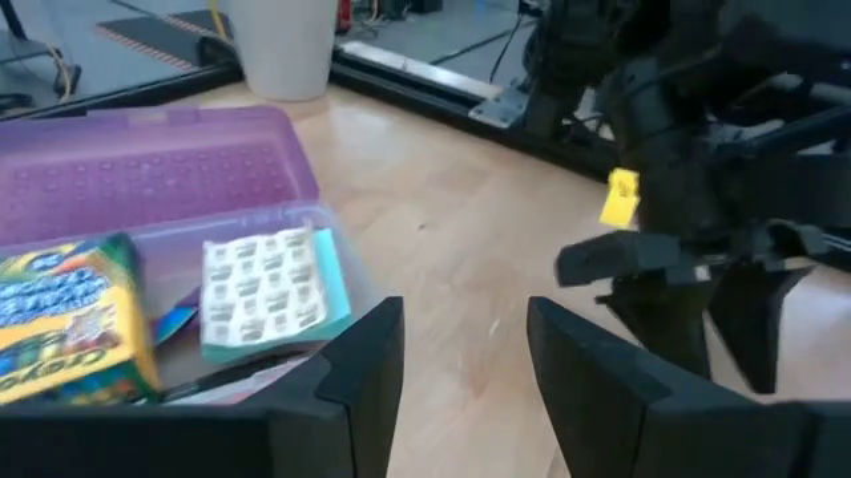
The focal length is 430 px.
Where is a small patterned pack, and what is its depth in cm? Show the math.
Location: (266, 287)
Endpoints: (201, 300), (319, 280)
Size in the image = sqrt((319 - 201)**2 + (300 - 280)**2) = 120 px
Actual size ~ 6.3 cm
Distance = focal length * actual size / size in the image = 430 * 6.3 / 120 = 22.6 cm
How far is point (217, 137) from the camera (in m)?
0.37
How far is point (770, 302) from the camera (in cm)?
25.2
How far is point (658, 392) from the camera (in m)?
0.06
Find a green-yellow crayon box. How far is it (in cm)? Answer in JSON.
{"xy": [60, 325], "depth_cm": 19.7}
